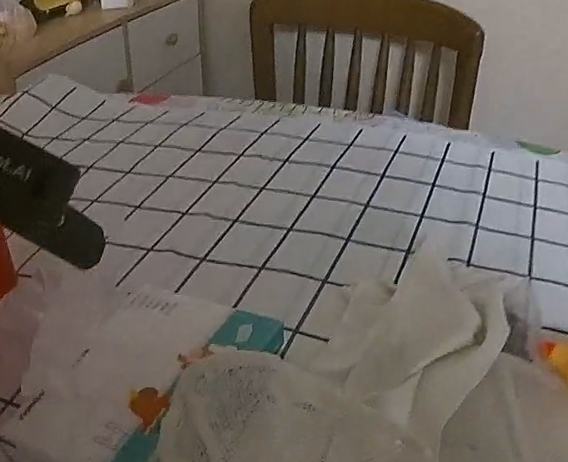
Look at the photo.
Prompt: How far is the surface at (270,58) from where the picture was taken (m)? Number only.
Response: 1.198

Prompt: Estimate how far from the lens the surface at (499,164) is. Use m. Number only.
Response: 0.490

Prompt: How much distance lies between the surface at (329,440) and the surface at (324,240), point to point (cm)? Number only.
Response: 20.8

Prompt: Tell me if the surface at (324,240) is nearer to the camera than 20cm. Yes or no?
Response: no

